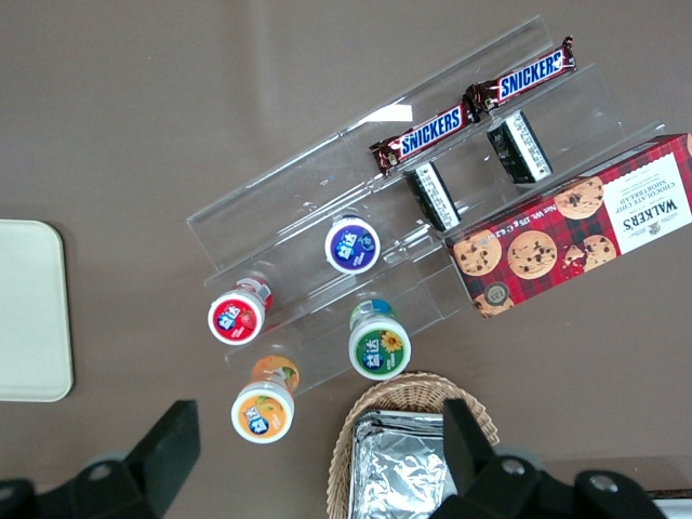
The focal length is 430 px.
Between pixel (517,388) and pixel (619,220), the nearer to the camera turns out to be pixel (619,220).
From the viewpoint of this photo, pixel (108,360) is six hundred thirteen millimetres away.
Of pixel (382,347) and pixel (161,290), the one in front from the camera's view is pixel (382,347).
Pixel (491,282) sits four hundred seven millimetres from the camera.
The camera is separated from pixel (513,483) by ninety-six millimetres.
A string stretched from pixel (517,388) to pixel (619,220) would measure three hundred twenty-three millimetres.
